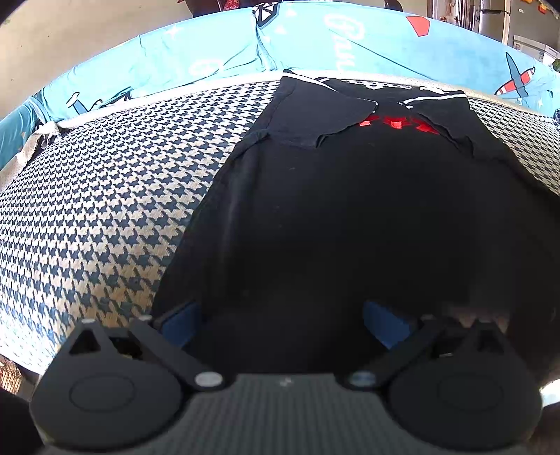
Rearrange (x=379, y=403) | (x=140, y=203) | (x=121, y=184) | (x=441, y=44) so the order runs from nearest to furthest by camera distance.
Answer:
(x=379, y=403), (x=140, y=203), (x=121, y=184), (x=441, y=44)

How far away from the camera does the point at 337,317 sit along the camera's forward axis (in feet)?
0.486

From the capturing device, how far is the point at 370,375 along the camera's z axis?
6.0cm

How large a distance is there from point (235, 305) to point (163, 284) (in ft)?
0.183

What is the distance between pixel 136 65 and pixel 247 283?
594 millimetres

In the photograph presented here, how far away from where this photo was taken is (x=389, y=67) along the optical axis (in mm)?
421

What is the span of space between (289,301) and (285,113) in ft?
0.847

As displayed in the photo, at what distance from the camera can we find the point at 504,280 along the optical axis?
0.483 feet

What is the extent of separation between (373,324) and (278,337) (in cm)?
5.4

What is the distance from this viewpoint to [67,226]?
23.0cm

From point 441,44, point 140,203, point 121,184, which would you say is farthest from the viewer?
point 441,44

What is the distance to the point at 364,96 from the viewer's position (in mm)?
333

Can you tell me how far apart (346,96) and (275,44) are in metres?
0.232

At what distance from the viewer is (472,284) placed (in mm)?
151

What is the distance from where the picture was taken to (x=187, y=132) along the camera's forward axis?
1.091ft

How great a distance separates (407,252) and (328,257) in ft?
0.191

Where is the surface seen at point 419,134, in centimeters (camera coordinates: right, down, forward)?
(17.0, -13.7, 28.1)

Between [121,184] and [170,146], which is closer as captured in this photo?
[121,184]

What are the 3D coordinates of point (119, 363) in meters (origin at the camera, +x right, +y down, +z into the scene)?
(-0.046, 0.034, 0.056)

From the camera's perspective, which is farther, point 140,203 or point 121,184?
point 121,184

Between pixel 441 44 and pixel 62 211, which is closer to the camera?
pixel 62 211

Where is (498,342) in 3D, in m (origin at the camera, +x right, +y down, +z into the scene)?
(0.075, 0.036, 0.064)

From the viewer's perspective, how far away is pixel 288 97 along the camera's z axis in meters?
0.337
